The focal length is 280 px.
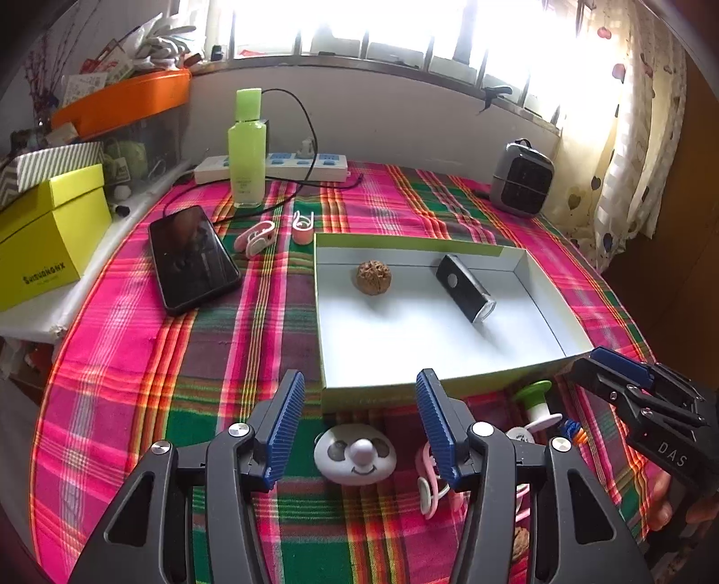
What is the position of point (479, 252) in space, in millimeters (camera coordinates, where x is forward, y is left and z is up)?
(272, -128, 56)

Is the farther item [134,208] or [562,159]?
[562,159]

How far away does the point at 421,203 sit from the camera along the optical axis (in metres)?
0.40

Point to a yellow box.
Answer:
[50,234]

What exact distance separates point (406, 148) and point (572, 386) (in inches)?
22.52

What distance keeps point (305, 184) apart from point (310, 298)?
214 mm

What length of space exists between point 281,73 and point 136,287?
0.49 m

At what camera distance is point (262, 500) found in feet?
0.39

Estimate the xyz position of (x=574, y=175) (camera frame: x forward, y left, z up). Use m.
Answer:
(0.525, -0.590, 0.355)

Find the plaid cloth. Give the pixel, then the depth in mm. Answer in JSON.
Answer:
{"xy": [135, 360], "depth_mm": 158}

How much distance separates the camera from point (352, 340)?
0.665ft

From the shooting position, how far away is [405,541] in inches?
4.39

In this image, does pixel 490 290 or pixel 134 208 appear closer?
pixel 490 290

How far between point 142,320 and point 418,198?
0.40 m

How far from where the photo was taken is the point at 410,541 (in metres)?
0.11

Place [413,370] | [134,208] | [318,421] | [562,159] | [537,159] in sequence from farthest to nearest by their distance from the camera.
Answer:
[562,159], [537,159], [134,208], [413,370], [318,421]

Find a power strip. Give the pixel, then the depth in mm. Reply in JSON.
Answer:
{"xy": [274, 166], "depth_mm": 373}

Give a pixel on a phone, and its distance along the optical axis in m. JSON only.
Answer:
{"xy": [193, 258], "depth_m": 0.226}

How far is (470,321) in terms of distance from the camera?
0.23 metres

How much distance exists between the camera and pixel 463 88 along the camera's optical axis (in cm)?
45.0

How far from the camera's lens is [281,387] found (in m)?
0.10

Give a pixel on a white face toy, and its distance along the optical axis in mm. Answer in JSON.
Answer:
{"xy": [355, 456], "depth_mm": 125}

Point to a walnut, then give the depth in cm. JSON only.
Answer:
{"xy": [374, 279], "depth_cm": 22.3}
